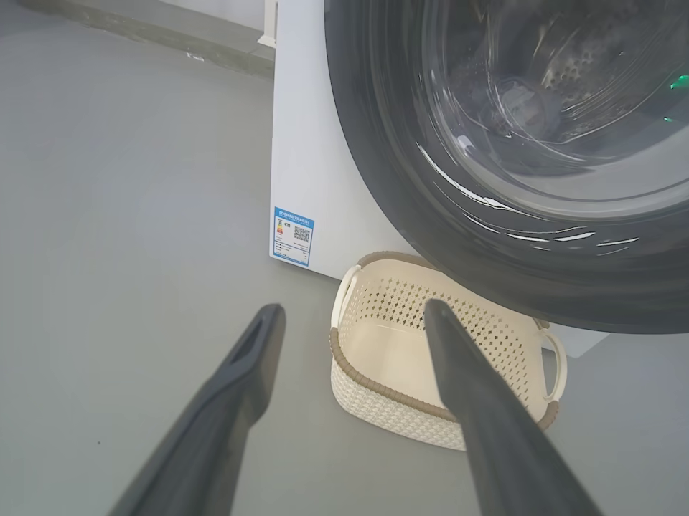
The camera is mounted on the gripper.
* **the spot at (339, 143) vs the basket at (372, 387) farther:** spot at (339, 143)
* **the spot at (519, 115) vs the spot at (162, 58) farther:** spot at (162, 58)
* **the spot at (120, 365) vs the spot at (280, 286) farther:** spot at (280, 286)
